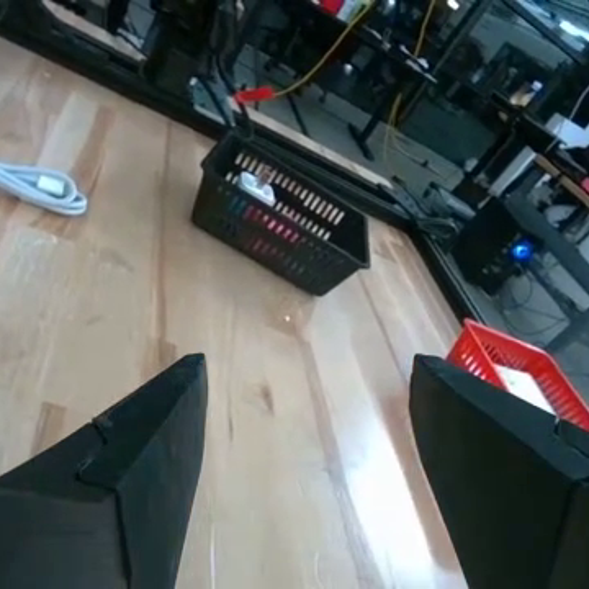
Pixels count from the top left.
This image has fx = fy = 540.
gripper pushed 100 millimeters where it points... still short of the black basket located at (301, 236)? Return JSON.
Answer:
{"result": true}
